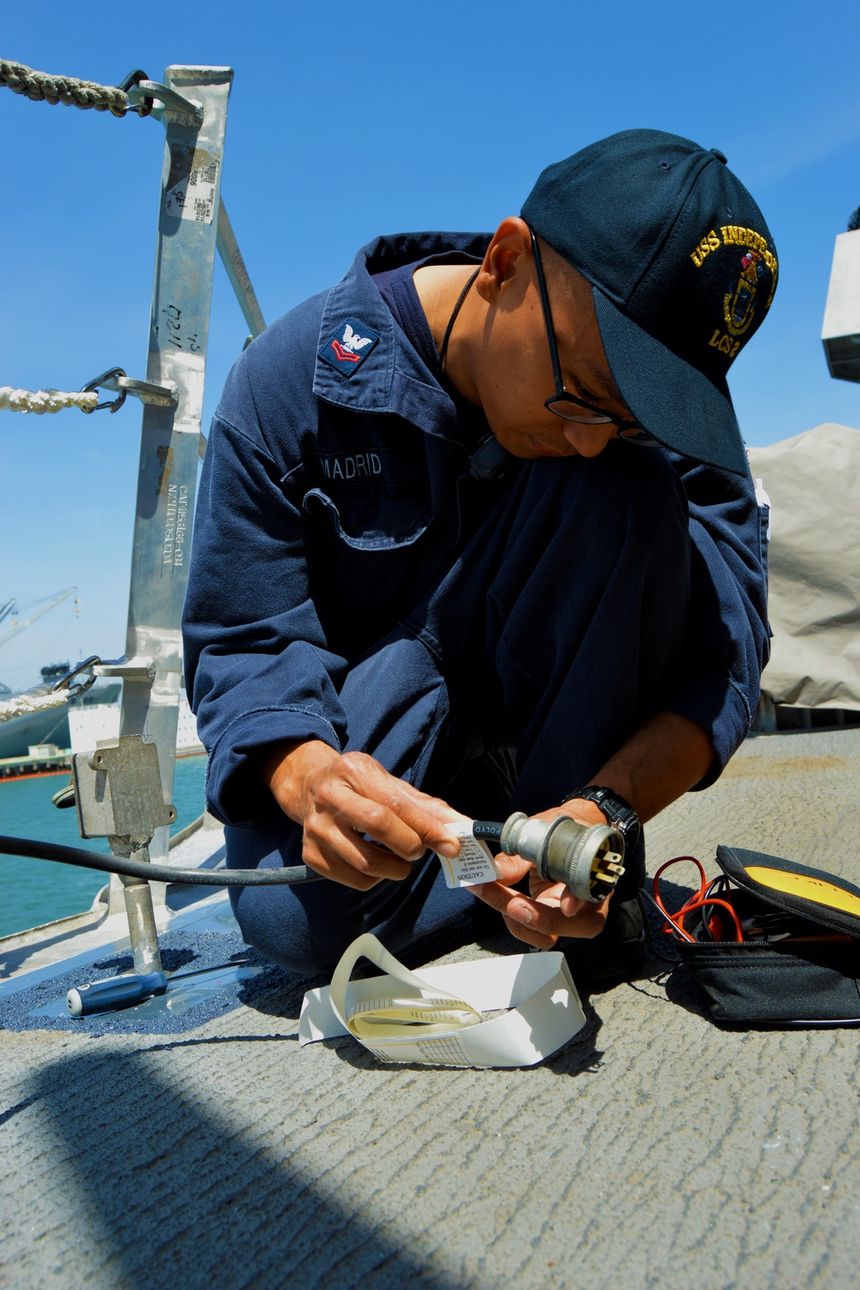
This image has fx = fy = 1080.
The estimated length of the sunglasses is 17 centimetres.
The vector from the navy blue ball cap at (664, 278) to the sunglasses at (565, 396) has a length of 10 centimetres.
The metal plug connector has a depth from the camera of 65 centimetres.
